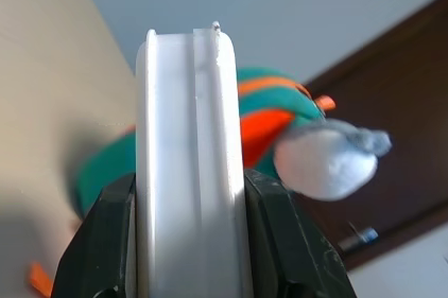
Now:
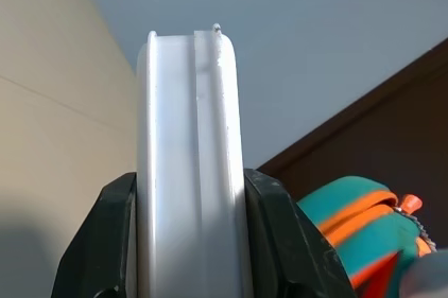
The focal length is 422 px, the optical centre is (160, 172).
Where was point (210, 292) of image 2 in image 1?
moved
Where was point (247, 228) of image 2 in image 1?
on the gripper
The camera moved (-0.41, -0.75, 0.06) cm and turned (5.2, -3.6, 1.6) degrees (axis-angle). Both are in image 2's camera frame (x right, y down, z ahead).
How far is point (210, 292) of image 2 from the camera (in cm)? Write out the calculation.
In image 1: it moved, so can't triangulate
Depth by eye ≈ 10.3 cm
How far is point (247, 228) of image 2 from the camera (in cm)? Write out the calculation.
In image 1: it moves with the camera, so can't triangulate
Depth by eye ≈ 10.9 cm
